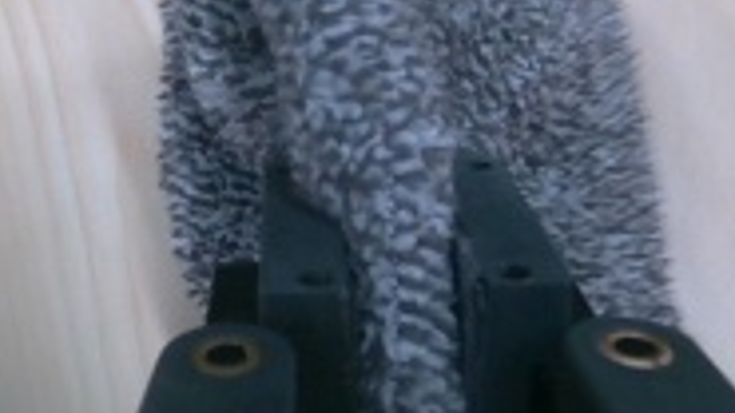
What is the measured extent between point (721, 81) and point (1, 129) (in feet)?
0.463

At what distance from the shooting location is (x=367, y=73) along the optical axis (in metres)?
0.086

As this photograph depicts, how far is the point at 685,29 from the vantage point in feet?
0.568

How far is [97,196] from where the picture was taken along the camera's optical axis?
0.162 meters

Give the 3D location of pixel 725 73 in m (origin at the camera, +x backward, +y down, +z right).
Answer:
(-0.168, -0.025, 0.067)

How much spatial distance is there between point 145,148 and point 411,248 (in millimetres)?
98

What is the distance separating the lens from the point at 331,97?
86 mm

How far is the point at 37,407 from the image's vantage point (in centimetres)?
14.5

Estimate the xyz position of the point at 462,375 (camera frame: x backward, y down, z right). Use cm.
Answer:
(-7.9, 1.5, 0.8)

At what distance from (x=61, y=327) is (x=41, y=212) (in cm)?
2.4

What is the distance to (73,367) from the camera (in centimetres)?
14.7

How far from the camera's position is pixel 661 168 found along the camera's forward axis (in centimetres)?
15.9

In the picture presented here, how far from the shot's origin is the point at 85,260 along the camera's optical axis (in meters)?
0.156

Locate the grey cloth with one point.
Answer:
(395, 29)
